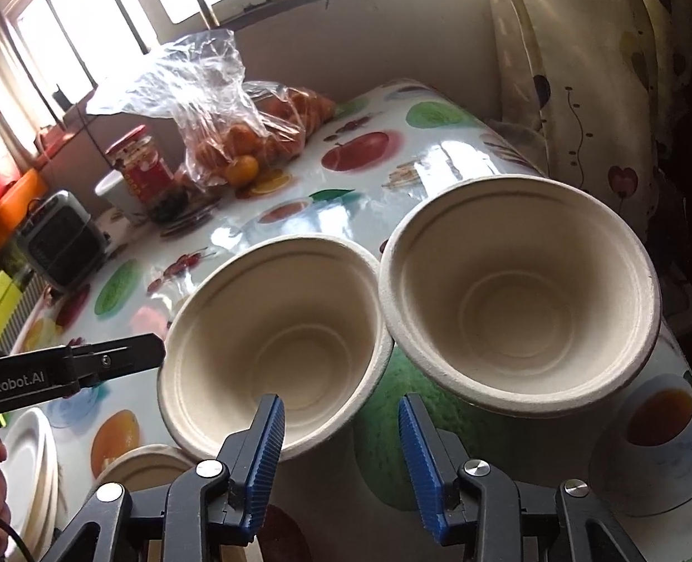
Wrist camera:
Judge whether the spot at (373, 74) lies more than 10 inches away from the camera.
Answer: Yes.
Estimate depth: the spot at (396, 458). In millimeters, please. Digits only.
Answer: 146
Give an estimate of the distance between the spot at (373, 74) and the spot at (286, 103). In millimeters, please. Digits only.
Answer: 223
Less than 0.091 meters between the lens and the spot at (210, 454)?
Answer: No.
